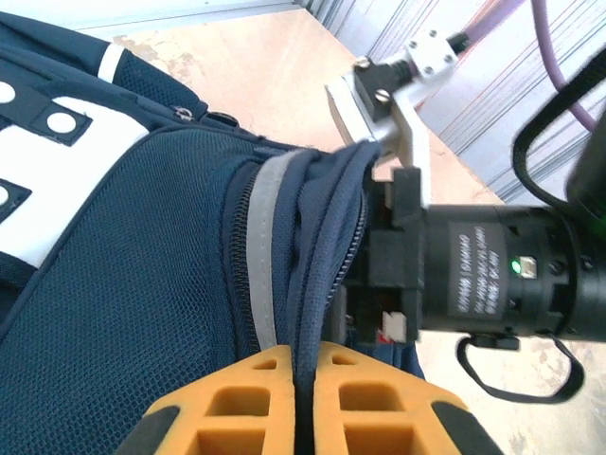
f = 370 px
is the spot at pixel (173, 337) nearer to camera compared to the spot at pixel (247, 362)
No.
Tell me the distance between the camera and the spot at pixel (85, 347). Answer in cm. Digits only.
12.8
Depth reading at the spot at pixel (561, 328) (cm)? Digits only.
13.1
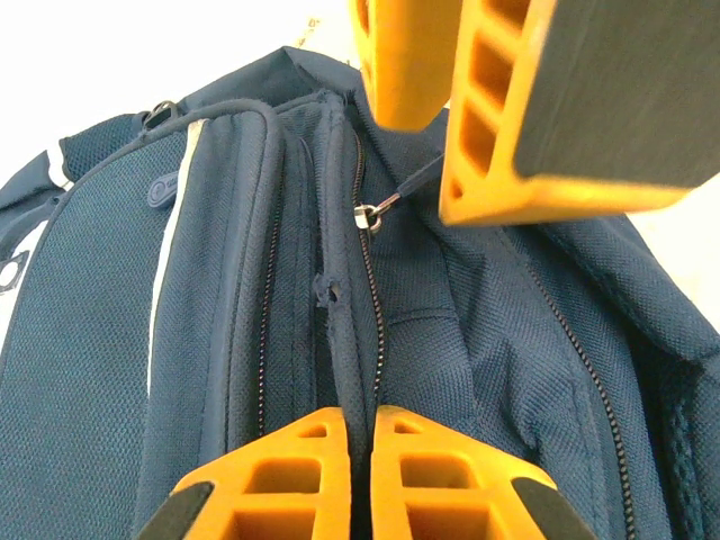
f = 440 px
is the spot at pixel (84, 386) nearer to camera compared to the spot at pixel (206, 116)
Yes.
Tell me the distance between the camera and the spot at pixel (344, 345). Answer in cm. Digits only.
9.2
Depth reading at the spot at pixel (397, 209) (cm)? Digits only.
12.6
